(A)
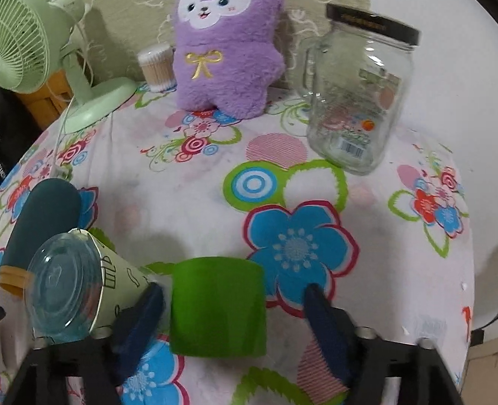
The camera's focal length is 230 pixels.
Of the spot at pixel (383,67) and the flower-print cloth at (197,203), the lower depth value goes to the spot at pixel (383,67).
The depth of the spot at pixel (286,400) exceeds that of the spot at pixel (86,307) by twenty-four millimetres.
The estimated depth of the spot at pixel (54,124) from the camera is three hundred forty-two millimetres.
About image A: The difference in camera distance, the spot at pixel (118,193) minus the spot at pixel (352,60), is seventy millimetres.
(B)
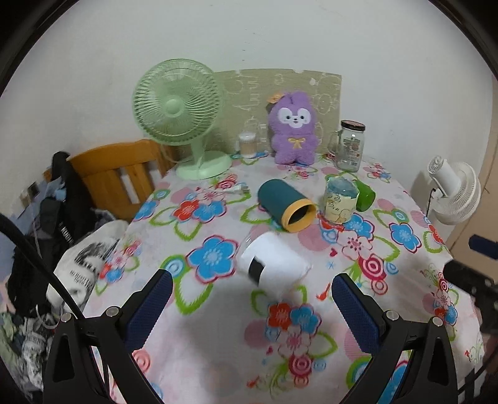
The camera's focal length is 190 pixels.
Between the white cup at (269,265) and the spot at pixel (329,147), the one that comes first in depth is the white cup at (269,265).
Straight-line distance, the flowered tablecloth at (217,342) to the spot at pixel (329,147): six hundred forty-two millimetres.
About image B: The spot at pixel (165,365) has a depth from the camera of one hundred sixty-three millimetres.
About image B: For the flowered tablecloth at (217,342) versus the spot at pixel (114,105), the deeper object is the spot at pixel (114,105).
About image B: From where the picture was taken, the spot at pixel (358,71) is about four hundred seven millimetres away.
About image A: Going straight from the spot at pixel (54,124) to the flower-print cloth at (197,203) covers four hundred forty-one millimetres.
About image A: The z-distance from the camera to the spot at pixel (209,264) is one hundred two millimetres.
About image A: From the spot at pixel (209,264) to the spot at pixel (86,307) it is sixty-one millimetres.
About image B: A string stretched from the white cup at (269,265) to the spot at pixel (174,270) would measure one hundred sixty-three millimetres.
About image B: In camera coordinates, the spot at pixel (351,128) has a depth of four hundred seventeen millimetres.
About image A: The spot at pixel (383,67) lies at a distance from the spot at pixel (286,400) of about two hundred twenty-two millimetres.
